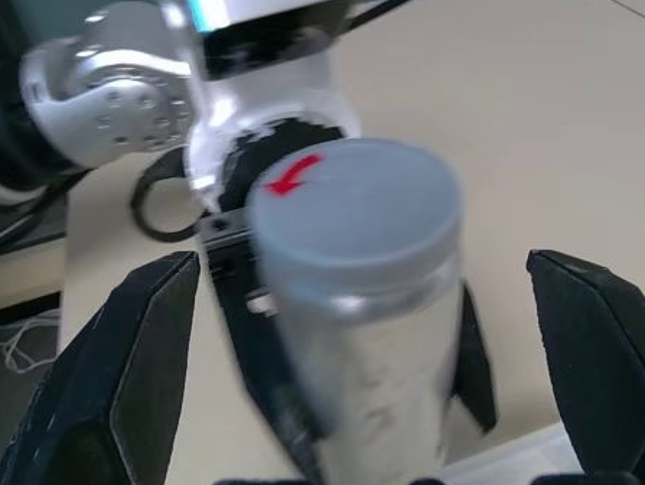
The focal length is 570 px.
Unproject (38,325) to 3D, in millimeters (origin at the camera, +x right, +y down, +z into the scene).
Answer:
(-634, 185, 1261)

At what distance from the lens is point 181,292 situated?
4.44 inches

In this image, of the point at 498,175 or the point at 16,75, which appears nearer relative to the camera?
the point at 16,75

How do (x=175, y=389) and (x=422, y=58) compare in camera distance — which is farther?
(x=422, y=58)

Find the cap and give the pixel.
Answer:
(355, 207)

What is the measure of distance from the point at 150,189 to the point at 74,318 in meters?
0.131

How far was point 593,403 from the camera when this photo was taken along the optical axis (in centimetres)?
9.4

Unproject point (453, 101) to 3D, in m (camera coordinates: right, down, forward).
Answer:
(0.118, -0.127, 0.512)

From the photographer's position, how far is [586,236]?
36.3cm

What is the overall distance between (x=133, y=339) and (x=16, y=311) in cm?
133.4

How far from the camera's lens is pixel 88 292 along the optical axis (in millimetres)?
369

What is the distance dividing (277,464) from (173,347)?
0.178 meters

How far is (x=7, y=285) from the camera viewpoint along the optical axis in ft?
3.981

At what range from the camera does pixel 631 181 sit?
40.1 cm

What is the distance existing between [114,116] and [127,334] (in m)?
0.214

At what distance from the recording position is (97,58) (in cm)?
26.4

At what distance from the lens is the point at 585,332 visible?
0.099 meters
